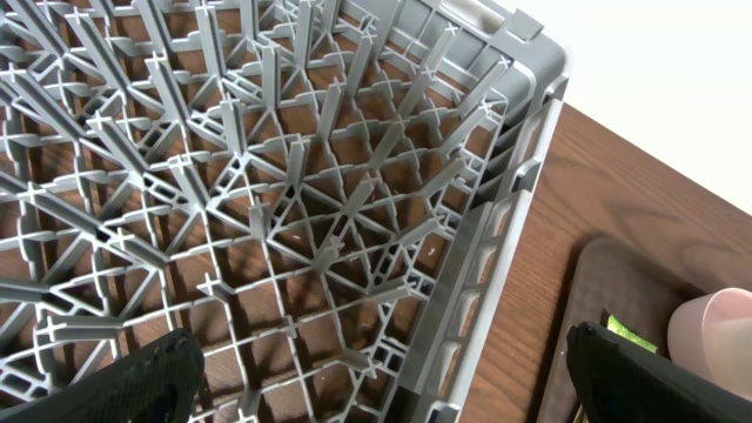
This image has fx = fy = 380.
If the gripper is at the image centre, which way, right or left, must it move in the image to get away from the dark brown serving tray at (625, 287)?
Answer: left
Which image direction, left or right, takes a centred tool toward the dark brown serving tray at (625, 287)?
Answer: right
